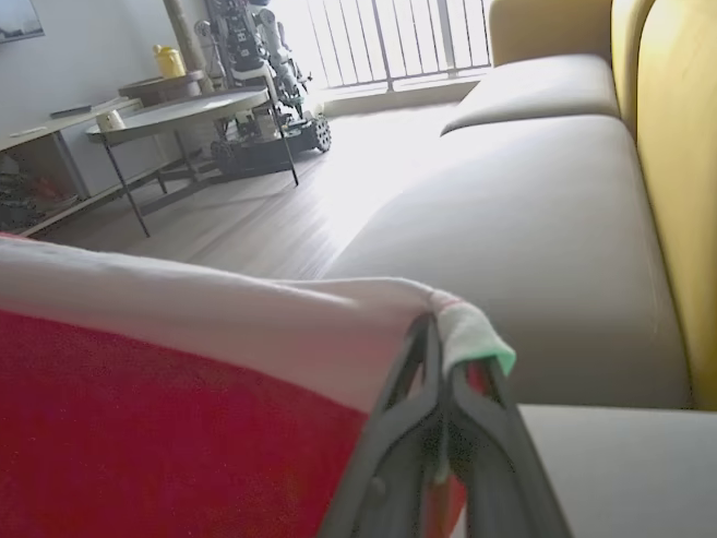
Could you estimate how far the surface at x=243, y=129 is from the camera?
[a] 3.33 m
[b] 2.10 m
[a]
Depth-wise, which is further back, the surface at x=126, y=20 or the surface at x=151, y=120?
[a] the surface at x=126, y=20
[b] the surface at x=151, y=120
[a]
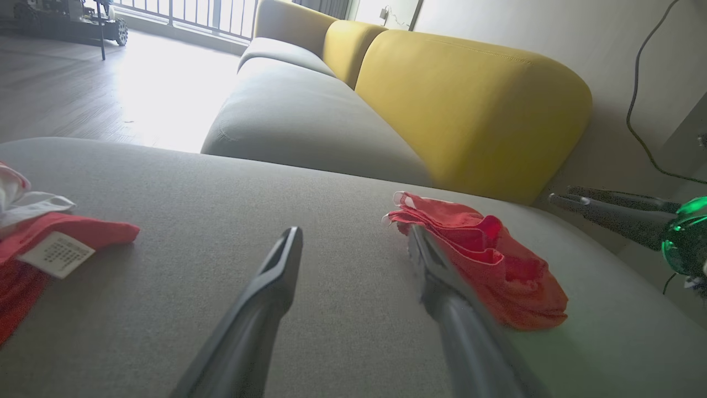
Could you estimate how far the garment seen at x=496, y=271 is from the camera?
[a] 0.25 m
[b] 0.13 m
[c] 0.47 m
[a]
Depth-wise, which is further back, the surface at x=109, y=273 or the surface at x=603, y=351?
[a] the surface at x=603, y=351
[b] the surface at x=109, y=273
[a]
